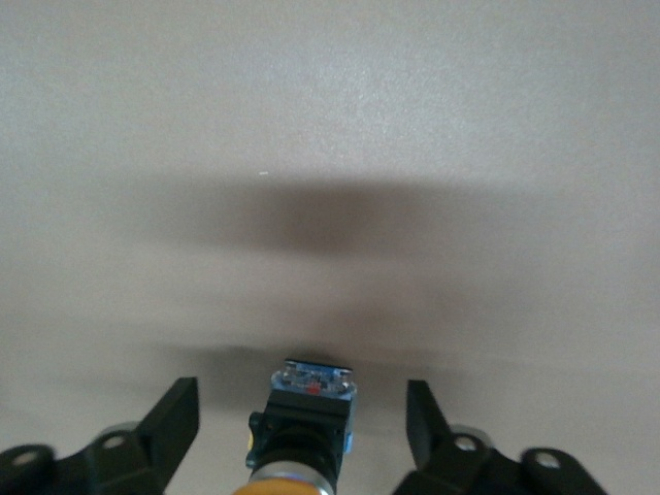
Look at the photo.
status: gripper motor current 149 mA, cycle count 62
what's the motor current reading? The gripper motor current is 149 mA.
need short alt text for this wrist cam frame A small push-button device sits between two gripper fingers over a plain pale surface.
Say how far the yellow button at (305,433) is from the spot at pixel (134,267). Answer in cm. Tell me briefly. My estimate is 10.6 centimeters.
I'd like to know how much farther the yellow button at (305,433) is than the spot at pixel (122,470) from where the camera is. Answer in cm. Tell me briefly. About 4.4 centimeters.
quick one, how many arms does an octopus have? Eight
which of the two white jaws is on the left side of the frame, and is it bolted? Jaws are black, not white; left one has bolts
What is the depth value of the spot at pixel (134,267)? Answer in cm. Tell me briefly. Roughly 18.1 centimeters from the viewpoint.
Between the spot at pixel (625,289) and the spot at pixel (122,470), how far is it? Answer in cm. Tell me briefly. approx 19.3 centimeters
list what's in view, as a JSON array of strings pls ["left gripper finger", "right gripper finger", "push-button switch with a clear bluish end", "pale surface"]
